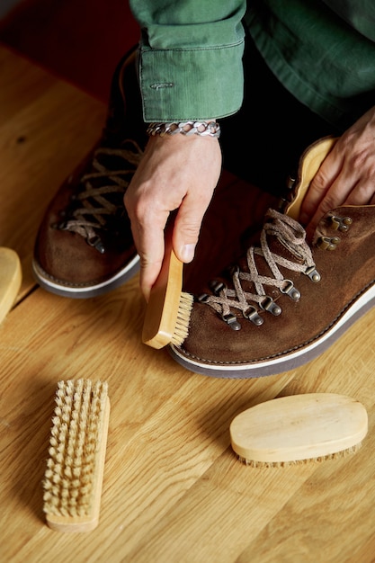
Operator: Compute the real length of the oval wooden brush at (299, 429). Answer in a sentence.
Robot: The longest measurement of the oval wooden brush at (299, 429) is around 12.9 centimetres.
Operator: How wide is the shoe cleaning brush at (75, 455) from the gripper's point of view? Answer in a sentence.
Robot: A grasp on the shoe cleaning brush at (75, 455) requires a jaw opening of about 5.1 centimetres.
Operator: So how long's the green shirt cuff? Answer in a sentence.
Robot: Taking its longest dimension, the green shirt cuff measures about 9.8 centimetres.
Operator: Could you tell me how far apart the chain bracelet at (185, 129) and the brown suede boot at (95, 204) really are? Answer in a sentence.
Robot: Measured in 3D, the distance from the chain bracelet at (185, 129) to the brown suede boot at (95, 204) is 18.4 centimetres.
